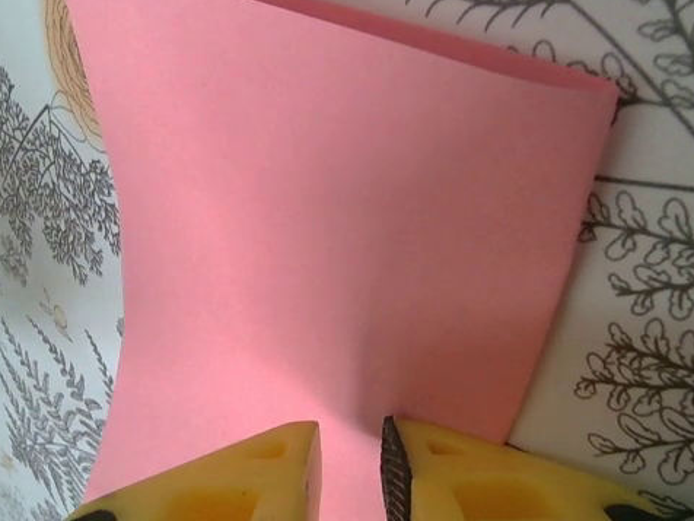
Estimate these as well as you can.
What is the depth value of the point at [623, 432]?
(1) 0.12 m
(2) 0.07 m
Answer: 2
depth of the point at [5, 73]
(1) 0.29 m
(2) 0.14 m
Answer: 2
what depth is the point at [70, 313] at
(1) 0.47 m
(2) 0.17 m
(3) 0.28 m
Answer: 2
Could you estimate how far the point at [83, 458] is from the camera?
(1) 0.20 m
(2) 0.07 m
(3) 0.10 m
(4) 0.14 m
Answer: 1
